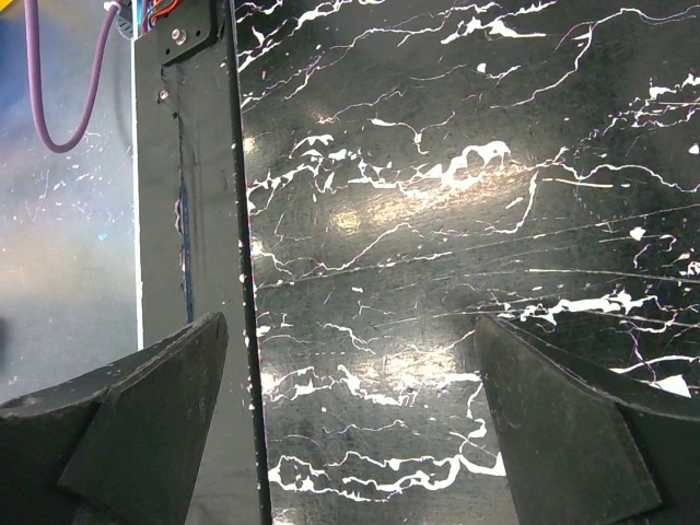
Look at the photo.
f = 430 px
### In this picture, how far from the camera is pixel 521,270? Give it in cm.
That's 24.7 cm.

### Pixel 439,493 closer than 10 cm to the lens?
no

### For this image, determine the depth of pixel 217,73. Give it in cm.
I'd say 37.9 cm.

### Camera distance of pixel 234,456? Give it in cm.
32.6 cm from the camera.

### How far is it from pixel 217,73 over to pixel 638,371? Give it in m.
roughly 0.385 m

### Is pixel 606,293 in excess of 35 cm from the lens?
no

